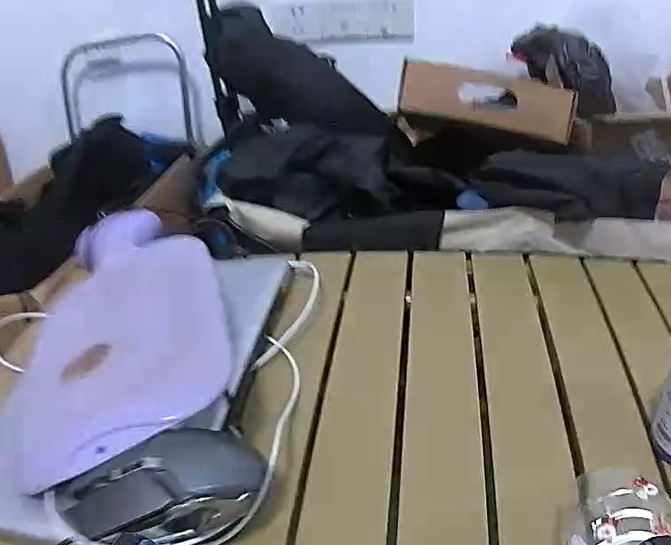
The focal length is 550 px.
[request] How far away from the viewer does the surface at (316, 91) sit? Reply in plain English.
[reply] 82.1 cm or so.
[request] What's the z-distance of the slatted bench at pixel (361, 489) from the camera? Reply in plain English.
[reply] 32.3 cm, roughly.
